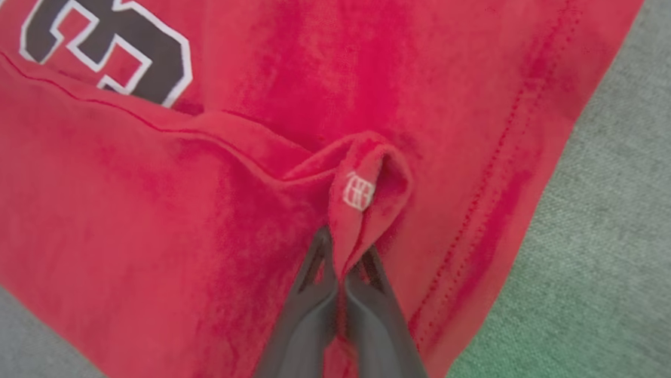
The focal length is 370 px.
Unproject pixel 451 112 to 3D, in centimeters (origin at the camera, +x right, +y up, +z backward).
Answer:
(3.3, 2.2, -10.5)

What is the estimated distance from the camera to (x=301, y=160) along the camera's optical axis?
0.107 metres

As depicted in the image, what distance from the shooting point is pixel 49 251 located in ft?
0.409

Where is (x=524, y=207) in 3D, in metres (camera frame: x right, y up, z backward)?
(0.053, -0.005, -0.105)

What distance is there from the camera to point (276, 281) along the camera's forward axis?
0.356 feet

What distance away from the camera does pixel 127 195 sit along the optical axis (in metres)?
0.119

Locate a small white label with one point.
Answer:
(358, 189)

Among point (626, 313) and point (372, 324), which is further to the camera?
point (626, 313)

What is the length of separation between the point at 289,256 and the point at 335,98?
4.9cm

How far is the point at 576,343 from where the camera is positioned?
101 millimetres

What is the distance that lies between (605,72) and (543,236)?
0.053 m

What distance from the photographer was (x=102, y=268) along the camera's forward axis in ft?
0.393

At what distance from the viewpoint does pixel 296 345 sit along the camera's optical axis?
6.4 centimetres

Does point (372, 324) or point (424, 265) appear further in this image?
point (424, 265)

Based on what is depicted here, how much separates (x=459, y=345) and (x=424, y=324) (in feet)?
0.038

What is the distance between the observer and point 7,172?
5.12 inches

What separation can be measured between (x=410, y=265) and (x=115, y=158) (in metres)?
0.099
